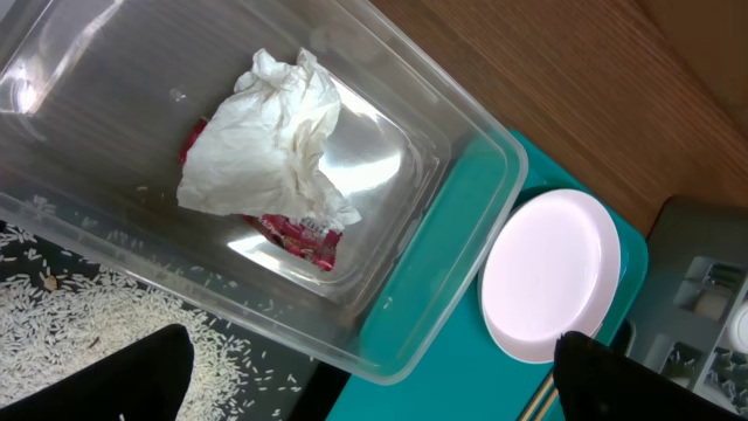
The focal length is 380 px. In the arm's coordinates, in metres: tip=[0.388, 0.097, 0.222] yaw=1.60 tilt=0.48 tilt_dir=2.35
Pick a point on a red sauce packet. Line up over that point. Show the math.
Red sauce packet: pixel (305, 239)
Where the gripper would land: (281, 225)
Gap right in the picture ~ 0.017 m
Gap up in the picture ~ -0.011 m
Picture right, in the arm's axes = (cos(yaw), sin(yaw)) = (cos(1.60), sin(1.60)) = (-0.029, 1.000)
Picture up, in the arm's axes = (-sin(yaw), cos(yaw)) = (-1.000, -0.029)
Move = gap right * picture right + gap up * picture up = 0.017 * (-0.029, 1.000) + (-0.011) * (-1.000, -0.029) = (0.011, 0.017) m
Goal = tip + move = (0.388, 0.097) + (0.011, 0.017) = (0.399, 0.114) m
Distance to move = sqrt(0.011**2 + 0.017**2) = 0.02025 m
Lined up already (within 0.02 m)? 0.02025 >= 0.02, so no
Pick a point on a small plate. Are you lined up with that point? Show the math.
Small plate: pixel (549, 275)
Where the gripper would land: (281, 225)
Gap right in the picture ~ 0.292 m
Gap up in the picture ~ -0.079 m
Picture right, in the arm's axes = (cos(yaw), sin(yaw)) = (cos(1.60), sin(1.60)) = (-0.029, 1.000)
Picture up, in the arm's axes = (-sin(yaw), cos(yaw)) = (-1.000, -0.029)
Move = gap right * picture right + gap up * picture up = 0.292 * (-0.029, 1.000) + (-0.079) * (-1.000, -0.029) = (0.071, 0.294) m
Goal = tip + move = (0.388, 0.097) + (0.071, 0.294) = (0.459, 0.391) m
Distance to move = sqrt(0.071**2 + 0.294**2) = 0.302 m
Lined up (within 0.02 m)? 0.302 >= 0.02, so no
